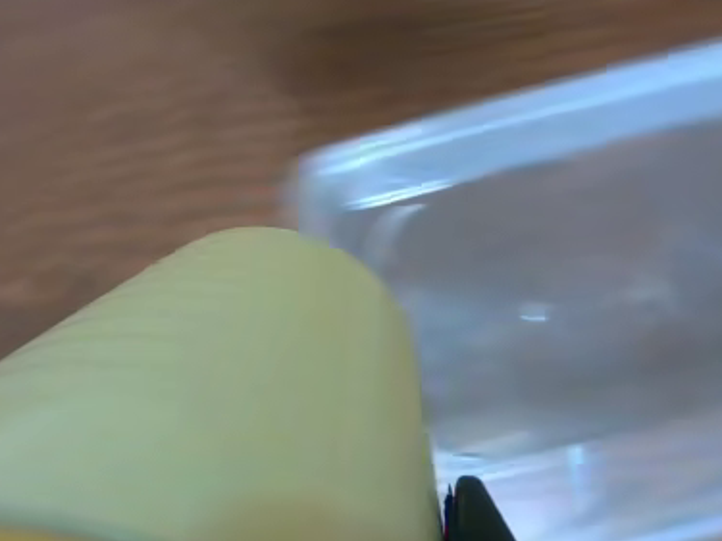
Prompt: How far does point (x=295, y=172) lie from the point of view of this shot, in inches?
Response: approx. 13.6 inches

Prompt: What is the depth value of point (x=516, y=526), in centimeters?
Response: approx. 33.3 centimeters

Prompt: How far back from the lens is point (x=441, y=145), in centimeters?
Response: approx. 33.9 centimeters

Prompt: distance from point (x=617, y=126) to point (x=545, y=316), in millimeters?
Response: approx. 111 millimeters

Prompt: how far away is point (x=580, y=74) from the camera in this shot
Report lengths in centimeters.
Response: approx. 33.3 centimeters

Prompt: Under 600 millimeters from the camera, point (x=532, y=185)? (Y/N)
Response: Y

